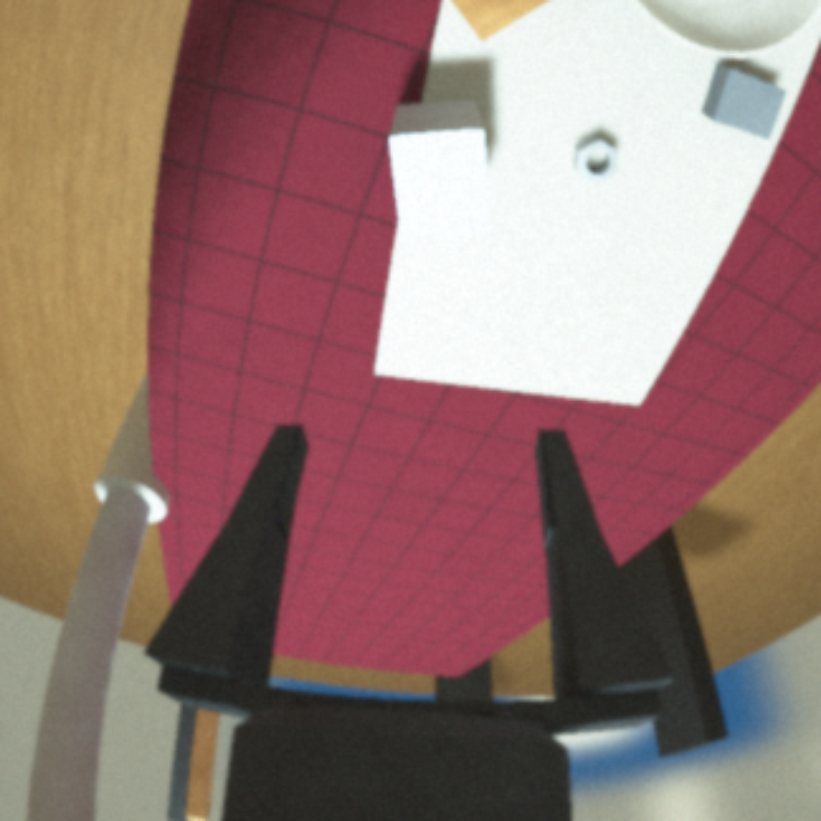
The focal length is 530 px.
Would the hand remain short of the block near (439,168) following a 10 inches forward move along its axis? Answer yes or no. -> No.
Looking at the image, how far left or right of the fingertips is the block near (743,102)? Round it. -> Right 7 inches.
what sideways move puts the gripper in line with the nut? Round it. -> Right 4 inches.
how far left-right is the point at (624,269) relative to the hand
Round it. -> Right 5 inches.
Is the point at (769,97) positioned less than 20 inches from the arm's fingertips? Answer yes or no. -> Yes.
